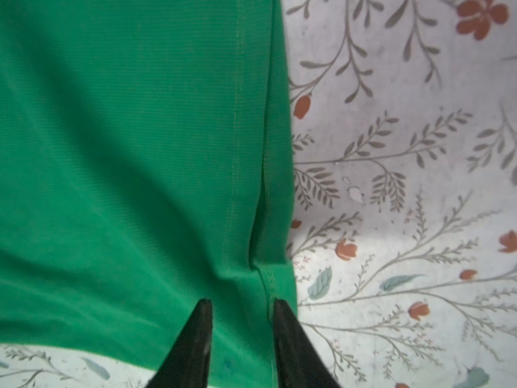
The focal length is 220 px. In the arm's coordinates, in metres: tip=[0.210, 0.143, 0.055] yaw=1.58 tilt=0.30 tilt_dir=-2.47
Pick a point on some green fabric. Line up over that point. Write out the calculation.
Green fabric: pixel (114, 154)
Spot straight below the gripper: (252, 264)
Gap right in the picture ≈ -0.075 m
Gap up in the picture ≈ 0.061 m
Picture right, in the arm's axes = (cos(yaw), sin(yaw)) = (cos(1.58), sin(1.58)) = (-0.009, 1.000)
Picture up, in the arm's axes = (-sin(yaw), cos(yaw)) = (-1.000, -0.009)
Move = gap right × picture right + gap up × picture up = -0.075 × (-0.009, 1.000) + 0.061 × (-1.000, -0.009) = (-0.060, -0.076) m
New position = tip + move = (0.210, 0.143) + (-0.060, -0.076) = (0.150, 0.067) m
Length of the move = √((-0.060)² + (-0.076)²) = 0.097 m
Lined up before moving (within 0.02 m)? 0.097 ≥ 0.02, so no
